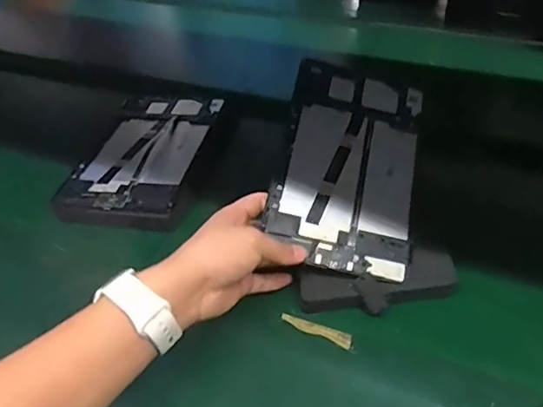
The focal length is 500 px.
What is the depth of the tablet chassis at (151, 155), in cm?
66.5
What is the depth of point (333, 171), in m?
0.524
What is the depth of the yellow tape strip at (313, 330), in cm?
47.3
